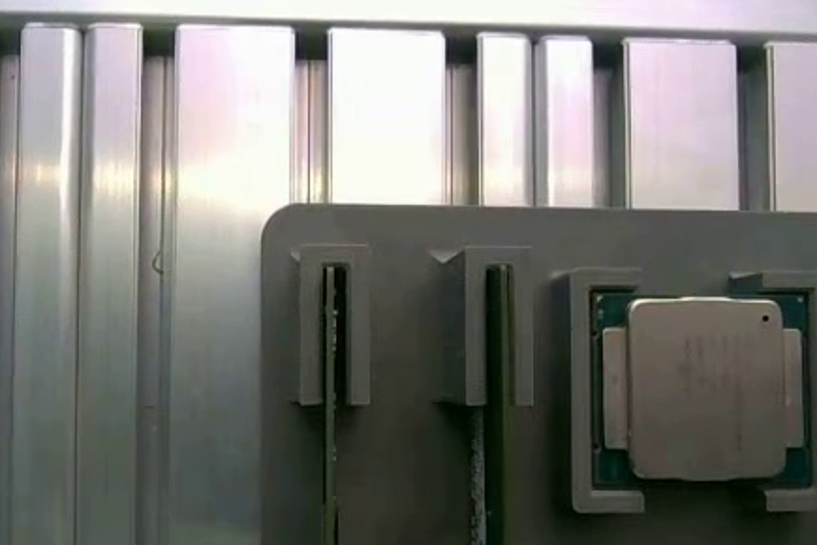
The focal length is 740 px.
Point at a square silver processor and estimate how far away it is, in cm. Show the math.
Location: (705, 356)
Edges: (708, 299), (708, 480)
Apparent size = 480 - 299 = 181 px
Physical size ≈ 4.2 cm
Depth = focal length · physical size / apparent size = 740 · 4.2 / 181 = 17.2 cm
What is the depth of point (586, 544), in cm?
18.3
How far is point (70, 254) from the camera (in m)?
0.190
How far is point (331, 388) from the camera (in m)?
0.160
